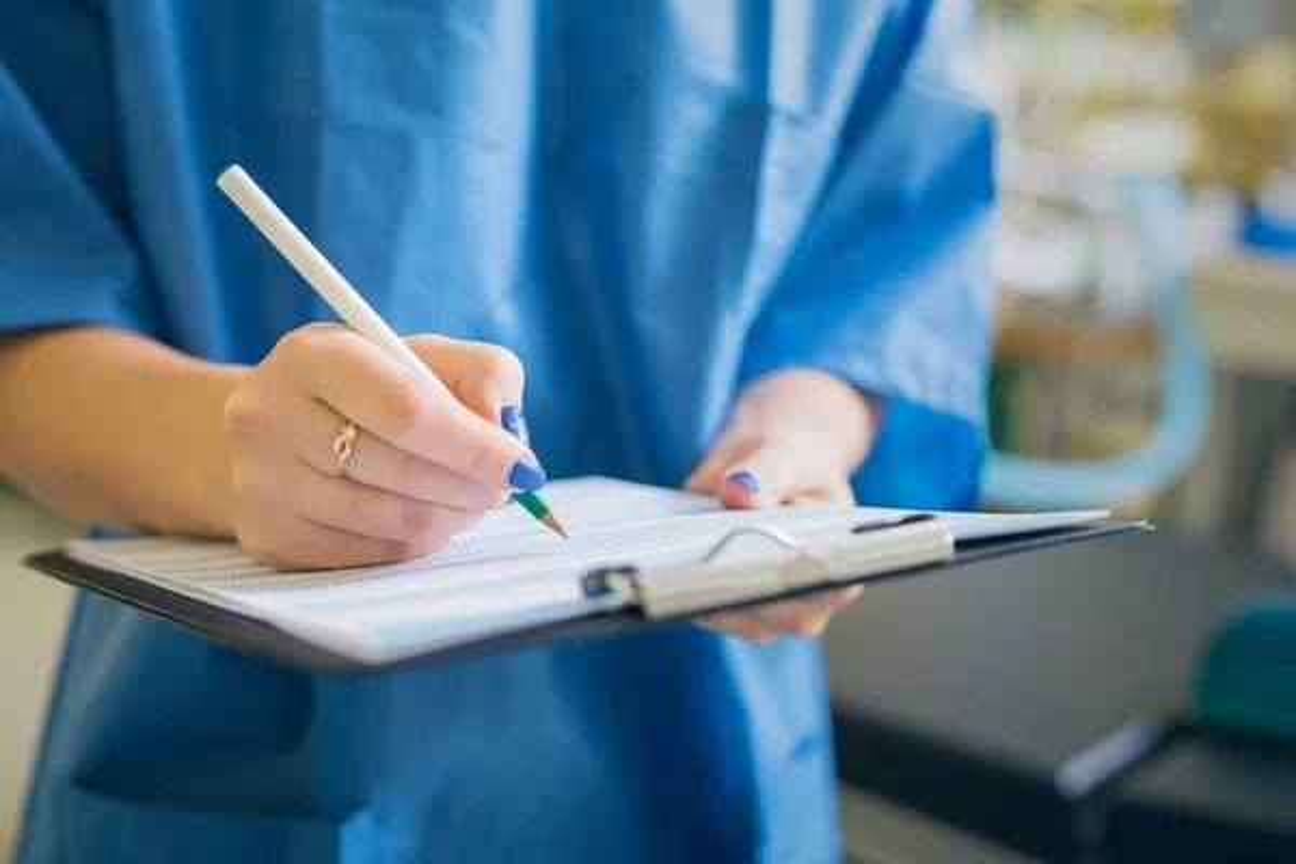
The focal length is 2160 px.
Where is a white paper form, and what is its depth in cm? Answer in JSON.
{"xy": [484, 564], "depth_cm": 67.4}
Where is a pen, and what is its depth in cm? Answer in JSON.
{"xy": [342, 294], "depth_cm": 64.6}
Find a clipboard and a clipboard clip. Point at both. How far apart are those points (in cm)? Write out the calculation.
Clipboard: at (621, 584), depth ≈ 59.1 cm
Clipboard clip: at (776, 567), depth ≈ 60.9 cm
Gap in the image plane ≈ 4.4 cm
Depth gap = 60.9 - 59.1 = 1.8 cm
Straight-line distance = √(gap in the image plane² + depth gap²) = √(4.4² + 1.8²) = 4.8 cm
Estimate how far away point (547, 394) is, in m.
0.860
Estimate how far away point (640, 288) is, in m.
0.862
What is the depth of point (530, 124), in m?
0.842
